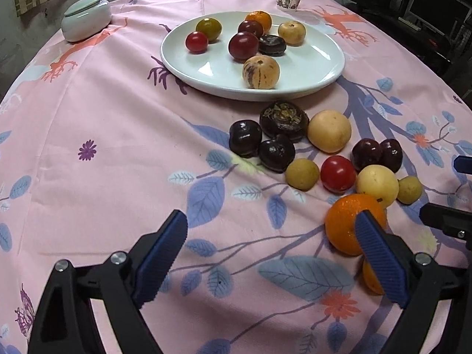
Operator: Suppose a gust pushed the monitor leftward in the camera's view. Would that bring it nearer to the tan speckled fruit at column 302, row 173 side to side? Format: JSON
Robot: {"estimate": "yes"}
Operator: To slide the white plate at column 310, row 67 to the horizontal centre of the photo, which way should it move, left or right? Format: JSON
Robot: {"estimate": "left"}
Operator: In Hebrew reading order, which of the monitor or the tan speckled fruit at column 302, row 173 would be read first? Format: JSON
Robot: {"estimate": "the monitor"}
Operator: If the picture were flipped upside down, would the tan speckled fruit at column 302, row 173 be above the monitor? Format: JSON
Robot: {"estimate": "yes"}
